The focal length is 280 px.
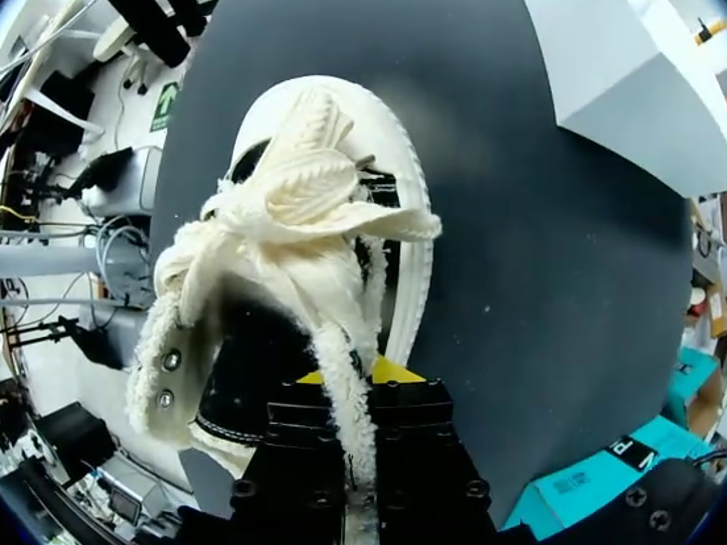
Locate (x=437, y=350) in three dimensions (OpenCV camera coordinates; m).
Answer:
(0.055, 0.058, 0.195)

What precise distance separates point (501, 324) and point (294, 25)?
1.073ft

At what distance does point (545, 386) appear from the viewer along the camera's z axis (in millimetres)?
195

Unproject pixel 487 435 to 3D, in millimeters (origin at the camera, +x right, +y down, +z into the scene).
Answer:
(109, 146, 198)

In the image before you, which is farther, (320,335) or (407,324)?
(407,324)

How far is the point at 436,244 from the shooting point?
19.1cm

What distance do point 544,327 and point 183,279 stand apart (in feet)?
0.80

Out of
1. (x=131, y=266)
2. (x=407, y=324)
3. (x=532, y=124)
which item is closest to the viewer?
(x=407, y=324)

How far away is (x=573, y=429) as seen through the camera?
197 millimetres

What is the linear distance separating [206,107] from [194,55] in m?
0.09

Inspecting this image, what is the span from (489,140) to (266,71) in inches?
7.82

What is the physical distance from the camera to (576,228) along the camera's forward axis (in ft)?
0.61

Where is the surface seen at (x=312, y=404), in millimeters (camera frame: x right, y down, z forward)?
(-16, 41, 78)

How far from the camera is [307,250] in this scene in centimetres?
8.7

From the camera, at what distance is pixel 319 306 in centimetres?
8.7

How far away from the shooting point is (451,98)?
0.18 m

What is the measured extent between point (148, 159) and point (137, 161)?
0.05 m

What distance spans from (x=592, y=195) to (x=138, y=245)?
3.821ft

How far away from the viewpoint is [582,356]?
192 millimetres

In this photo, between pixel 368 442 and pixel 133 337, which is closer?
pixel 368 442

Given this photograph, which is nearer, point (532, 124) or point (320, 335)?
point (320, 335)

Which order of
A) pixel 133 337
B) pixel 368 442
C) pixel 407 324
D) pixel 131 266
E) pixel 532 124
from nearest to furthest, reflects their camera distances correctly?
pixel 368 442 < pixel 407 324 < pixel 532 124 < pixel 133 337 < pixel 131 266

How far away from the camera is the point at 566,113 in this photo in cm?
16.6
